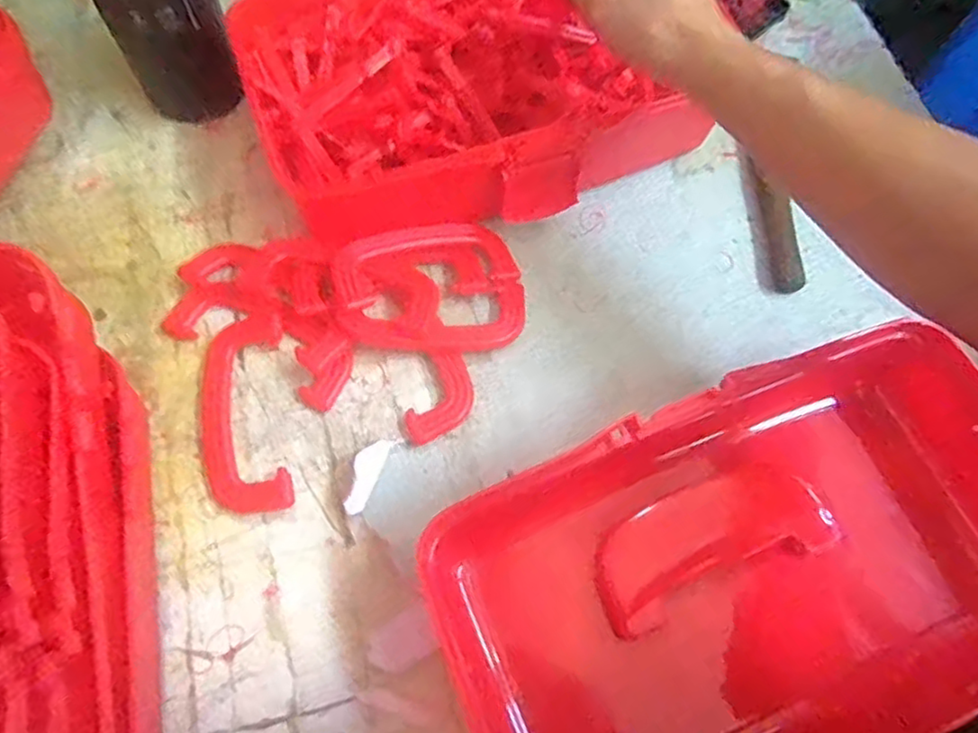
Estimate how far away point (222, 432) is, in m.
0.44
